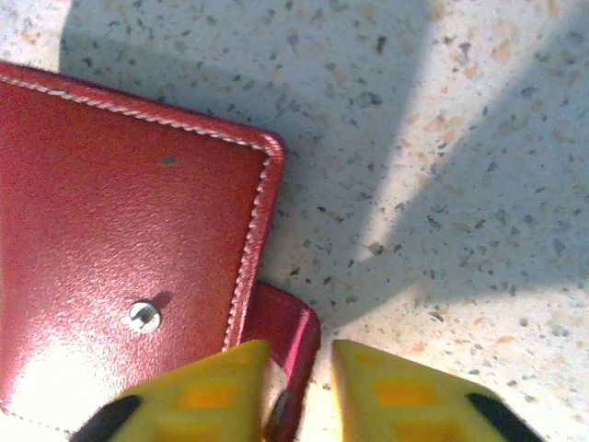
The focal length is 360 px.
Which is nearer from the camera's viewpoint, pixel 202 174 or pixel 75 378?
pixel 202 174

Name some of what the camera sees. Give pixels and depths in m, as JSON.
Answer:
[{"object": "cover", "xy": [129, 213], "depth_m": 0.084}]

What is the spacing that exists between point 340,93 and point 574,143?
2.07 inches

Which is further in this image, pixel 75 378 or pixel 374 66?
pixel 75 378

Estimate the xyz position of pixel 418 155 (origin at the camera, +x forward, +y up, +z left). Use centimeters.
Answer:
(8.5, 1.6, -2.9)

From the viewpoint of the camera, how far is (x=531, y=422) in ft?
0.321

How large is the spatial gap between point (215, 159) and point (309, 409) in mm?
82

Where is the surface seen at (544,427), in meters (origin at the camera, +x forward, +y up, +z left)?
(0.098, -0.055, -0.068)

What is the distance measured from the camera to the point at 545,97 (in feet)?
0.251

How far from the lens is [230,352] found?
0.082 meters

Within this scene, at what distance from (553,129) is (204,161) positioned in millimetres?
76

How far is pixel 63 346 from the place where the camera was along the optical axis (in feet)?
0.330

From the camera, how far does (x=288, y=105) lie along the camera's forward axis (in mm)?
88

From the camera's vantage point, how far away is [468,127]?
0.081 meters

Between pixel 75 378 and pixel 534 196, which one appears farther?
pixel 75 378

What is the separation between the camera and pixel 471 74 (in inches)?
3.07

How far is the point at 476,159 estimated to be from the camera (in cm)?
8.3

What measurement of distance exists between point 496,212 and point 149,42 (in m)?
0.095
